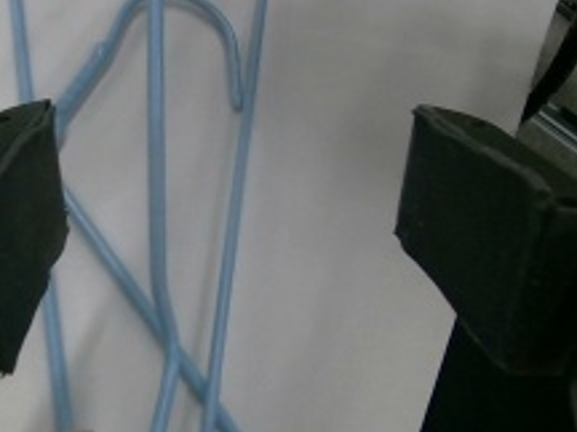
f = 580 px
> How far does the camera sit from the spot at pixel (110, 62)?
212 mm
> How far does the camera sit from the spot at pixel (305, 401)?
199 mm
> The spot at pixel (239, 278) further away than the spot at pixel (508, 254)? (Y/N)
Y
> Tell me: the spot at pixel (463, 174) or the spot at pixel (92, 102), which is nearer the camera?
The spot at pixel (463, 174)
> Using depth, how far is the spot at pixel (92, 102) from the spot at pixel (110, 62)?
19 mm
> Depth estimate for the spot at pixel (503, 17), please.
319 mm
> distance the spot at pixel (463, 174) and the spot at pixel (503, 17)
255 mm
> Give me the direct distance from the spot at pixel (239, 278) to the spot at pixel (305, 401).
47 mm
